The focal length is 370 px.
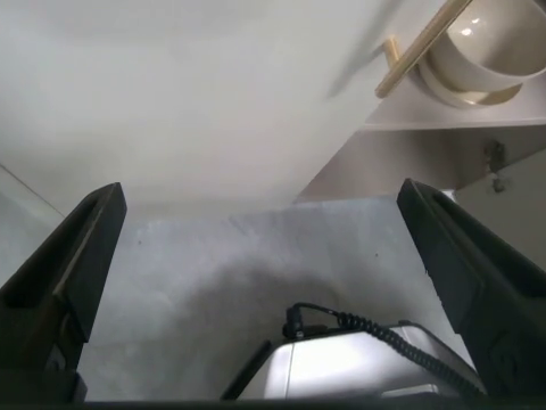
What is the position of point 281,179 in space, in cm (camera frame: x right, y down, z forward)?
(1.0, -3.6, 52.6)

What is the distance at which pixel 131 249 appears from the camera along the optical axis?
73.8 centimetres

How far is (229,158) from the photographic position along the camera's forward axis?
42.4cm

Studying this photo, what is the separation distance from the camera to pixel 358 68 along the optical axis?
292mm

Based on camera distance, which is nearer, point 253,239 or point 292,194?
point 292,194

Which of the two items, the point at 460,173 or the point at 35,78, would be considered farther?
the point at 460,173

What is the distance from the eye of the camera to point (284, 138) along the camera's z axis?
0.394m

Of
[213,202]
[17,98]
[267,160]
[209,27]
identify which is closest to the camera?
[209,27]

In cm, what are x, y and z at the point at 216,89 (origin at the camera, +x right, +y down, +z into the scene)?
(-4.4, -8.9, 28.4)

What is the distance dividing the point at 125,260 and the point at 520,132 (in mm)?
758

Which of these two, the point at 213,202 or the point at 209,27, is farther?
the point at 213,202

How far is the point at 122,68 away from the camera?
242 mm

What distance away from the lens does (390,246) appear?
34.62 inches

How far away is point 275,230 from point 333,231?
13.5 centimetres

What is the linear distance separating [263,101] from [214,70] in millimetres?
63

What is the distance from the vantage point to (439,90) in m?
0.490

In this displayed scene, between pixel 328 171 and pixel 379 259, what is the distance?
0.257 m

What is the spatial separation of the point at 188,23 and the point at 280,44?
6.4 centimetres

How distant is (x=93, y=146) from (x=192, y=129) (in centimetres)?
9.7

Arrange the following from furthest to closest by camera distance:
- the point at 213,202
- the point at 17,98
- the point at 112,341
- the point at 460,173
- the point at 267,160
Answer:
the point at 460,173 → the point at 112,341 → the point at 213,202 → the point at 267,160 → the point at 17,98

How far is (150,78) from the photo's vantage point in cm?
25.7

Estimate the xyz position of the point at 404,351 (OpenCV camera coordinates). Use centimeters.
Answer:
(19.4, 21.8, 56.9)

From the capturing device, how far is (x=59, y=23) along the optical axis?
0.196 metres
